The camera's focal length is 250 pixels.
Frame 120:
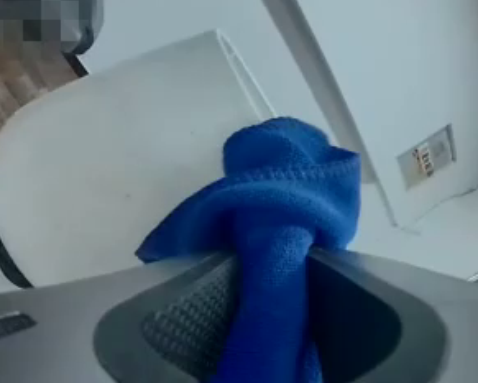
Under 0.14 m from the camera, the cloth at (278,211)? Yes.
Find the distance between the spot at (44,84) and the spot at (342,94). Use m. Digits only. 1.86
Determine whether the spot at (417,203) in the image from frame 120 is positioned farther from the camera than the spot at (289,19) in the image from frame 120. Yes.
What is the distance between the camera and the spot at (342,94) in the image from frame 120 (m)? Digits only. 1.43
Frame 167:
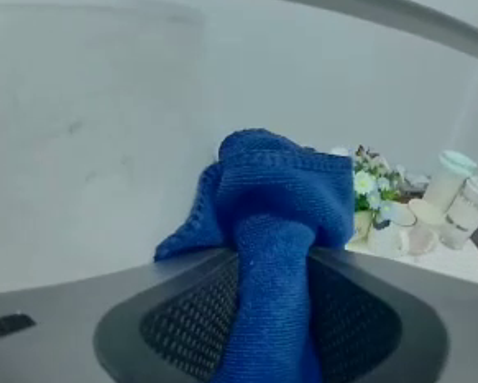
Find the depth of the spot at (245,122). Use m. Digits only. 1.62
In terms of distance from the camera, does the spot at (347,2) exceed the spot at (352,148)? No.
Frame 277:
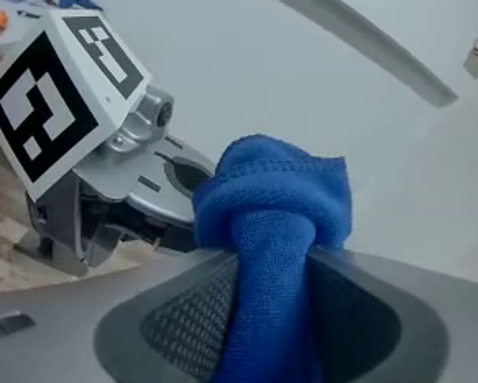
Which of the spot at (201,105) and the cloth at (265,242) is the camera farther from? spot at (201,105)
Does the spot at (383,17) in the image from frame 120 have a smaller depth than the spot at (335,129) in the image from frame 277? Yes.
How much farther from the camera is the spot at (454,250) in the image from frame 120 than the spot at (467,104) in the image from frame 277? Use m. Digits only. 0.33
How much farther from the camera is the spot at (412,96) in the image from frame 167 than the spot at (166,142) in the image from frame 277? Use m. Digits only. 1.12
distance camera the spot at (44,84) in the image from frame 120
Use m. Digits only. 1.22
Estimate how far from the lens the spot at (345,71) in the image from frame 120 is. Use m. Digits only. 1.33
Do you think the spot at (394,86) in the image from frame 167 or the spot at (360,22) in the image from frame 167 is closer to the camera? spot at (360,22) in the image from frame 167
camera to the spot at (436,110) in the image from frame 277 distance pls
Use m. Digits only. 1.59
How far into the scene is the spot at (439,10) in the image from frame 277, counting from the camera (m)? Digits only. 1.00
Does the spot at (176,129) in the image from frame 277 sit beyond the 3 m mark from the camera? No.
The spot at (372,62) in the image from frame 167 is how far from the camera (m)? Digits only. 1.24
